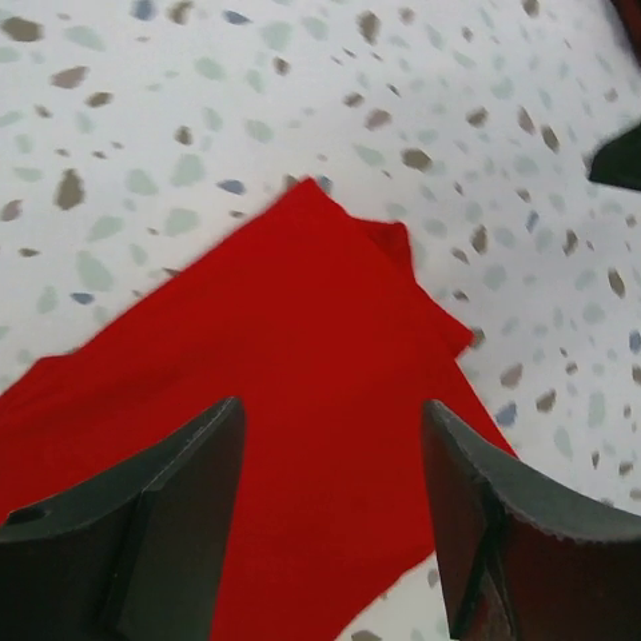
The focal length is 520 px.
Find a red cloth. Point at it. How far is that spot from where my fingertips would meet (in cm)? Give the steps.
Where the fingertips would meet: pixel (331, 410), depth ~ 14.8 cm
Red cloth: pixel (305, 319), depth ~ 29.8 cm
Ahead = object depth - fingertip depth = 29.8 - 14.8 = 15.0 cm
Right of the fingertips ~ -2.3 cm
Down from the fingertips ~ -2.7 cm
Distance = sqrt(ahead**2 + right**2 + down**2) = sqrt(15.0**2 + (-2.3)**2 + (-2.7)**2) = 15.4 cm
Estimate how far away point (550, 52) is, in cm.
40.4
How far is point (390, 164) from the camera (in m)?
0.35
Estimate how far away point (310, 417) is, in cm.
29.1
